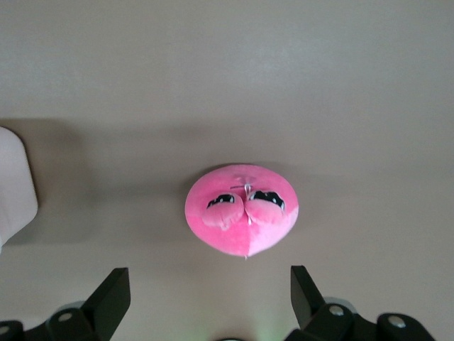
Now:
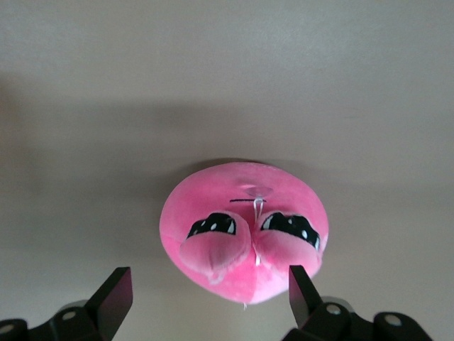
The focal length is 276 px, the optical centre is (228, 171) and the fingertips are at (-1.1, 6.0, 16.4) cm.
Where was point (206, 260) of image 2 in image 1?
[219, 217]
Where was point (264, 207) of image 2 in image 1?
[251, 189]
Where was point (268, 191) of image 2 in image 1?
[253, 180]
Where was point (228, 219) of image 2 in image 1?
[229, 196]
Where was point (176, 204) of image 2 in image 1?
[195, 195]
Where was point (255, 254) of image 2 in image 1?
[247, 216]
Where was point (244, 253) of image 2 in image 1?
[240, 213]
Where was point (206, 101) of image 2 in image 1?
[209, 123]
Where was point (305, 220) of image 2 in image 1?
[275, 193]
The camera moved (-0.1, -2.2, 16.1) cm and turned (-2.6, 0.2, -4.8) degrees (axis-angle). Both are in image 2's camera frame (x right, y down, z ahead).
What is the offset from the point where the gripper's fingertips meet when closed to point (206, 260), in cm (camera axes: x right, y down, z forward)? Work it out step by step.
Same point in image 1: (219, 217)
Lens distortion: small
With the camera's turn undone = (219, 217) rotated by (2.6, -0.2, 4.8) degrees = (215, 203)
Shift in y = 203 - 260 = -57 px
Pixels from centre = 203 - 171 = 32 px
Depth = (focal length * move down - pixels from centre * move ahead) / shift = (276 * (-2.2) - 32 * 16.1) / (-57) = (-607.2 - 515.2) / (-57) = -1122.4 / (-57) = 19.7 cm
Right of the camera = (x - centre x) * depth / focal length = (206 - 228) * 19.7 / 276 = -1.6 cm
Down from the camera = (y - centre y) * depth / focal length = (260 - 171) * 19.7 / 276 = 6.4 cm
From the fingertips = (right, down, depth) - fingertips = (-1.6, 6.4, 19.7) - (-1.1, 6.0, 16.4) = (-0.5, 0.4, 3.3) cm
Between the fingers? no
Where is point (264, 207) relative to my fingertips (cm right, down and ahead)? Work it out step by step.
Same point in image 1: (251, 189)
Lens distortion: small
With the camera's turn undone = (251, 189) rotated by (2.6, -0.2, 4.8) degrees = (249, 178)
Shift in y = 178 - 207 = -29 px
Pixels from centre = 178 - 171 = 7 px
Depth = (focal length * move down - pixels from centre * move ahead) / shift = (276 * (-2.2) - 7 * 16.1) / (-29) = (-607.2 - 112.7) / (-29) = -719.9 / (-29) = 24.8 cm
Right of the camera = (x - centre x) * depth / focal length = (264 - 228) * 24.8 / 276 = 3.2 cm
Down from the camera = (y - centre y) * depth / focal length = (207 - 171) * 24.8 / 276 = 3.2 cm
From the fingertips = (right, down, depth) - fingertips = (3.2, 3.2, 24.8) - (-1.1, 6.0, 16.4) = (4.3, -2.8, 8.4) cm
Between the fingers? no
